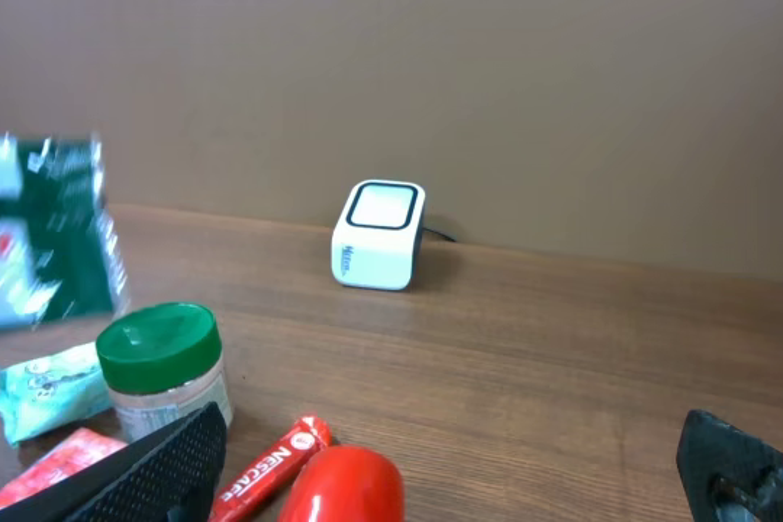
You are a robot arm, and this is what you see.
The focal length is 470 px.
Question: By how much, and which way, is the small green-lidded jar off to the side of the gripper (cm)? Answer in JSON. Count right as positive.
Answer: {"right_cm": -17.5}

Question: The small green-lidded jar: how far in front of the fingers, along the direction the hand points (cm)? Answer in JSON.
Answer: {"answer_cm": 15.8}

